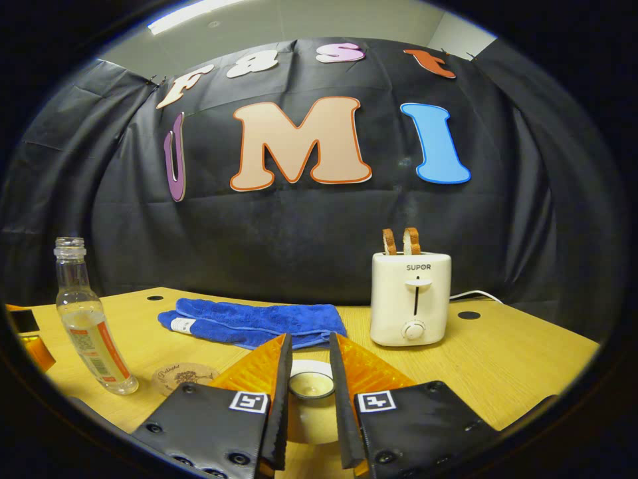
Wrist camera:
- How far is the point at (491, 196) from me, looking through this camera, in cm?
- About 44cm from the camera.
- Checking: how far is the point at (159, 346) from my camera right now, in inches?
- It's 10in away.
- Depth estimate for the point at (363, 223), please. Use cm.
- Maybe 53cm.
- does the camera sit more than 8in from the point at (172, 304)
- Yes.
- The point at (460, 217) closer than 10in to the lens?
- No.
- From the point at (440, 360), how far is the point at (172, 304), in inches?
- 26in
